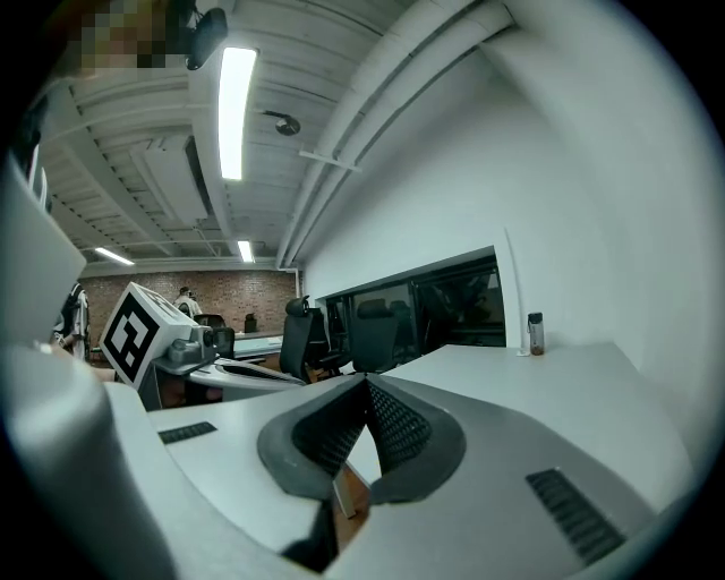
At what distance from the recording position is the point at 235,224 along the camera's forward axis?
2737 millimetres

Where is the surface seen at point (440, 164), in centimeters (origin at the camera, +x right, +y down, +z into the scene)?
(58.5, -100.0, 111.9)

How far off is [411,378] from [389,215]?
4.899ft

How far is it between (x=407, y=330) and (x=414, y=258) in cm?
87.1

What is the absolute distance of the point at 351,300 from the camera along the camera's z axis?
3.012m

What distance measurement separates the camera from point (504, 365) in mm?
587

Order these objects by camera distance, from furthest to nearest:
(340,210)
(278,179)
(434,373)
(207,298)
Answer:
(207,298) → (340,210) → (278,179) → (434,373)

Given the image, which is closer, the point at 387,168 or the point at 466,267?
the point at 466,267

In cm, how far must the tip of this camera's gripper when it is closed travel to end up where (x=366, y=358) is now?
155.5

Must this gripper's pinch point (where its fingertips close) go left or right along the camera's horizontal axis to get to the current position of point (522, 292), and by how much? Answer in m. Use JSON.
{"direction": "right", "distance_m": 0.864}

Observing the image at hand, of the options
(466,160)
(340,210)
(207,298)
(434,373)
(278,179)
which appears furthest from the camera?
(207,298)

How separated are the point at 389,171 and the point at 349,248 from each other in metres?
1.102

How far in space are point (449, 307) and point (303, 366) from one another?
1371 millimetres

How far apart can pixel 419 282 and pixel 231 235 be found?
10.889 ft

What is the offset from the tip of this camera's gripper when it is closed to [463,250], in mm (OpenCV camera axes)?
(654, -316, 928)

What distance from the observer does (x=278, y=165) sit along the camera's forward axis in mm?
1758

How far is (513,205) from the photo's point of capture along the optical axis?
74.3 centimetres

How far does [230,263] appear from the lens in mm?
3493

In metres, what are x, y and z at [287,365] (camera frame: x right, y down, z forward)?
(-0.626, 0.592, 1.217)

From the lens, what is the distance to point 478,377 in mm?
553

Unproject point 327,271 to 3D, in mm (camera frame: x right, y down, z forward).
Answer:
(-686, -341, 2985)

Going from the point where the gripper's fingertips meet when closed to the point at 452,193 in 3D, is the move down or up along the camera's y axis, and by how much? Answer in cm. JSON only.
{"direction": "up", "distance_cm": 76.0}

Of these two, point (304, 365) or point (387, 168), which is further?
point (387, 168)

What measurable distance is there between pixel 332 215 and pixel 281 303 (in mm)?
2708

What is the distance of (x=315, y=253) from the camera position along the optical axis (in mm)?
3584

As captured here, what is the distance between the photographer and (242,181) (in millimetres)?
1829
